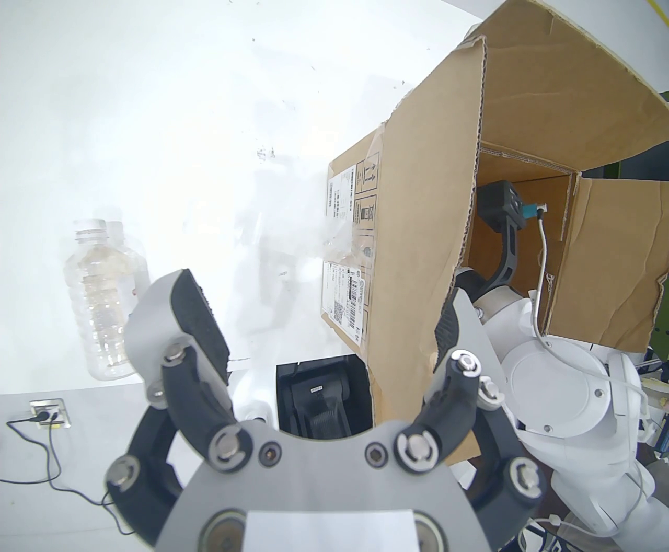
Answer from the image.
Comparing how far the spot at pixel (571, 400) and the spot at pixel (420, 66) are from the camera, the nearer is the spot at pixel (571, 400).
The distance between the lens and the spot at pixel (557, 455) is 19.8 centimeters.
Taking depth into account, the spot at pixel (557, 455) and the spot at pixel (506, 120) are 30.5 centimeters apart.
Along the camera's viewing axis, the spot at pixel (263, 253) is 35.9 centimeters out.
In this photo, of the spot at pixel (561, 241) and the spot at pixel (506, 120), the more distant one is the spot at pixel (561, 241).
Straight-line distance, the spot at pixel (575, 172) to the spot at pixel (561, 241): 9.1 centimeters.
